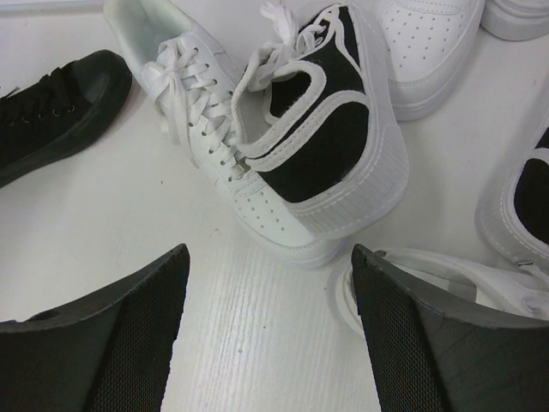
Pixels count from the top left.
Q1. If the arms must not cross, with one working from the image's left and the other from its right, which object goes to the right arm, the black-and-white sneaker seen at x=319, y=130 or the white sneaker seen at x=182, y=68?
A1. The black-and-white sneaker.

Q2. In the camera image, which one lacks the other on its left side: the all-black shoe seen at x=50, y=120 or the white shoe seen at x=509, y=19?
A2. The all-black shoe.

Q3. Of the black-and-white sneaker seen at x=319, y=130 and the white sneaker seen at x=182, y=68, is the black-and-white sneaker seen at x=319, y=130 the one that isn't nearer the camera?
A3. No.

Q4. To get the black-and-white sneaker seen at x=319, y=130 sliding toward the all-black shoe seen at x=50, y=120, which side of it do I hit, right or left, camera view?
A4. Right.

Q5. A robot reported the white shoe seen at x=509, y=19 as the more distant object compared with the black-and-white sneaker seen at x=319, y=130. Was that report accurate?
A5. Yes.

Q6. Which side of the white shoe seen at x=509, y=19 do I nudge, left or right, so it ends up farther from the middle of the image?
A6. Left.

